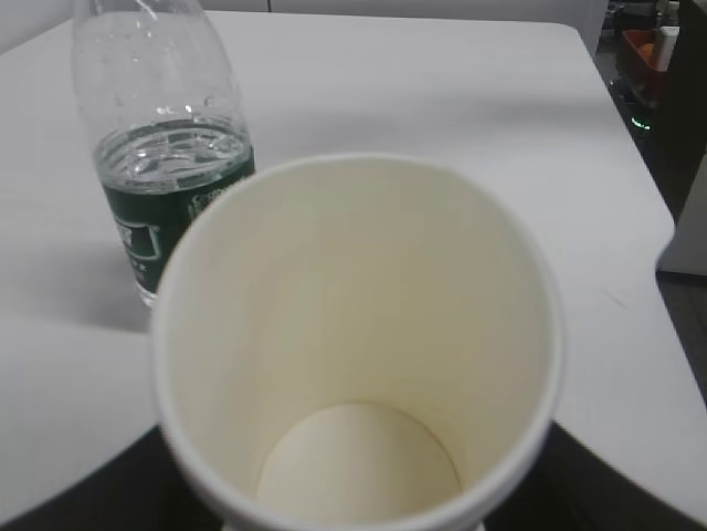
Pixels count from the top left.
Operator: Between the surface at 75,118 and the cup at 354,331, which is at greater depth?
Robot: surface at 75,118
Operator: At what distance from the camera does the surface at 42,189 appear (centimetres)? Number only.
Robot: 35.7
Operator: Looking at this photo, is the surface at 188,86 or the surface at 108,353 farther from where the picture was taken?
Robot: surface at 108,353
Operator: Now find how far the cup at 354,331 is from the surface at 75,118. I need it in centimetres. Number only.
Robot: 40.0
Operator: Is the surface at 466,158 in excess of 20 centimetres from the lens? (yes/no)
Robot: yes
Operator: Please compare the surface at 615,72 and the surface at 234,170 and say which is nearer to the camera.
Robot: surface at 234,170
Operator: Give the 3D distance separating the surface at 234,170 and the surface at 615,72. I need it in centimetres. Number only.
Robot: 241.3
Operator: how far is it the surface at 108,353 to the surface at 42,189
I need it in centimetres. Number only.
Robot: 16.9
